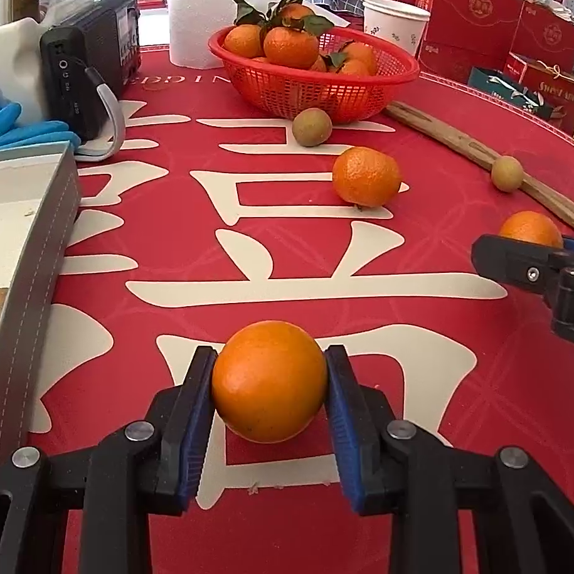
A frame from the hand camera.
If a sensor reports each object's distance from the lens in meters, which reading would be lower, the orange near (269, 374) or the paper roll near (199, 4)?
The orange
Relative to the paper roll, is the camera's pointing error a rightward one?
Yes
